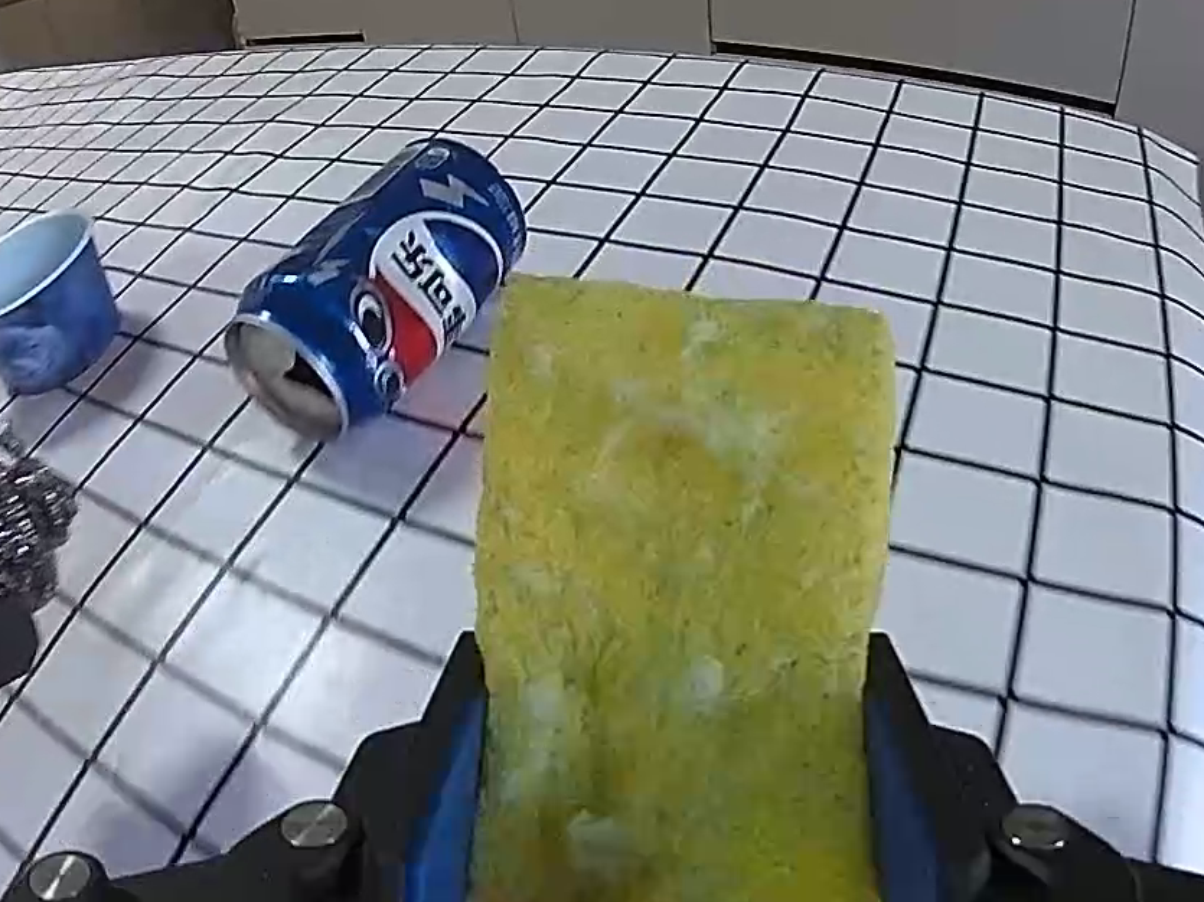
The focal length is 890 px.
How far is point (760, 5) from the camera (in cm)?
146.9
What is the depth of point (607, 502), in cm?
11.7
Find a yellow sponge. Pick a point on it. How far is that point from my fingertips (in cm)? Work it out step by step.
Where the fingertips would meet: at (674, 670), depth ≈ 12.9 cm
Yellow sponge: at (682, 587), depth ≈ 11.0 cm
Ahead = object depth − fingertip depth = 11.0 − 12.9 = -1.9 cm
Right of the fingertips ≈ 0.1 cm
Down from the fingertips ≈ -1.6 cm
Distance = √(ahead² + right² + down²) = √((-1.9)² + 0.1² + (-1.6)²) = 2.5 cm
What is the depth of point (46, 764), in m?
0.200
